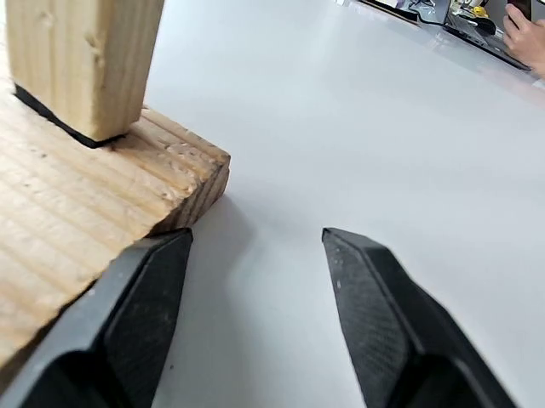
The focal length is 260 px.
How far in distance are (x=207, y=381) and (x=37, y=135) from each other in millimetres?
100

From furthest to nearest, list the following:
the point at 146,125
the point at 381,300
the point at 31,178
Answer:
the point at 146,125 > the point at 31,178 > the point at 381,300

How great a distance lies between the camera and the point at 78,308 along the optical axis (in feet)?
0.19

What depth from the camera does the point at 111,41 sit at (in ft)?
0.23

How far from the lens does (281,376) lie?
0.08m

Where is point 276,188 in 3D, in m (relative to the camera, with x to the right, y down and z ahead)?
(0.005, -0.016, 0.130)

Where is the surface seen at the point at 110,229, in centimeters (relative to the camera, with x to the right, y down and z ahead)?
(-4.7, 0.3, 7.9)

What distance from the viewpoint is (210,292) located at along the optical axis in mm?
92

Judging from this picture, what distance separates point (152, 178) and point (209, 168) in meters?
0.02

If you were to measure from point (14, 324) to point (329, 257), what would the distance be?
0.09 metres

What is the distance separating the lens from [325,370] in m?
0.09

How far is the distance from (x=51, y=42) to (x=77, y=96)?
1.5cm

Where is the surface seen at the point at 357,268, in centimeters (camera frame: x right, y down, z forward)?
(2.5, 1.4, 7.2)

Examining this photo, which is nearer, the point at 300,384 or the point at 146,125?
the point at 300,384

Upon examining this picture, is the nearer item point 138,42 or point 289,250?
point 138,42

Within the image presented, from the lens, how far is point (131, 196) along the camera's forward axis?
8.7 cm

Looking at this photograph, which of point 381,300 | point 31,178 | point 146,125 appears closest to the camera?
point 381,300

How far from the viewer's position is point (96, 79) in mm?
76

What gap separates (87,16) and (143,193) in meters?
0.05

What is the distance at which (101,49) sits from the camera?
69mm

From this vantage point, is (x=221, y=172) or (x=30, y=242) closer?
(x=30, y=242)

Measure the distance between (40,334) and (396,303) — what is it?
83 millimetres

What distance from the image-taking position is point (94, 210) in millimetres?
81
